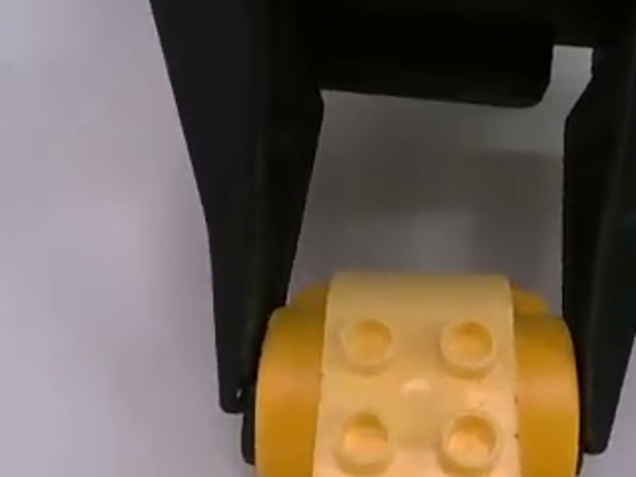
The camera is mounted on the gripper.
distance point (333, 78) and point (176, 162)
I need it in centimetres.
5 cm.
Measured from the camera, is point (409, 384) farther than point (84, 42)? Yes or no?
No.
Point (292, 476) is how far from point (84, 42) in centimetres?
15 cm.
